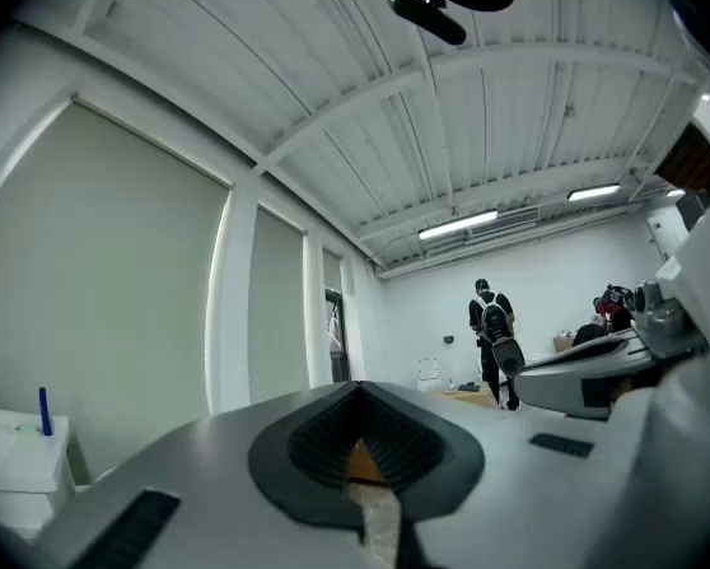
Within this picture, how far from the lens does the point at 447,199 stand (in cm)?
230.4

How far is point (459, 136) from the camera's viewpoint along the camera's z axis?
150.6 centimetres

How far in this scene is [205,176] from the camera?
1245 millimetres

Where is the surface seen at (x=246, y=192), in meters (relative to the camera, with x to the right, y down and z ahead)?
(-0.934, -0.791, 1.443)

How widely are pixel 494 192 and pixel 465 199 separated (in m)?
0.402

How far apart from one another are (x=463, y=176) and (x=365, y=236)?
155.0 centimetres

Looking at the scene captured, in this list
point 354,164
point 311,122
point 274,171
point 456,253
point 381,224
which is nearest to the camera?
point 311,122

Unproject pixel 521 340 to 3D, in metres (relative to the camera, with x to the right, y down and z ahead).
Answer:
(2.904, 0.970, 2.655)

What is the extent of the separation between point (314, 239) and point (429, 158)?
1594mm

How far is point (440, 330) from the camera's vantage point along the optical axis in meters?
3.399

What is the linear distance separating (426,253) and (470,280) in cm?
98.5

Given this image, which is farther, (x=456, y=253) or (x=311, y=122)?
(x=456, y=253)

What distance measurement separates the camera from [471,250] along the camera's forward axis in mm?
3090

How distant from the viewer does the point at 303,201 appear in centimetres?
215.5

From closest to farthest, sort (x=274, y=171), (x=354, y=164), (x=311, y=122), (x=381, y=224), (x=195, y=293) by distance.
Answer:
(x=195, y=293), (x=311, y=122), (x=274, y=171), (x=354, y=164), (x=381, y=224)

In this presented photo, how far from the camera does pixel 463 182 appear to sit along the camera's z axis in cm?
211.9

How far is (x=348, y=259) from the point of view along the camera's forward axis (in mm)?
2992

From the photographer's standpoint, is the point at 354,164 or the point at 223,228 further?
the point at 354,164

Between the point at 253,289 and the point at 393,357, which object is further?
the point at 393,357

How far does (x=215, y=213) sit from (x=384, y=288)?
3348mm

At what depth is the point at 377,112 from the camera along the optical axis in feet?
4.289

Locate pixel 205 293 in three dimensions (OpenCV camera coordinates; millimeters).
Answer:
(-1034, 57, 1138)

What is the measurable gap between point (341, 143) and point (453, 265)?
300.2 centimetres
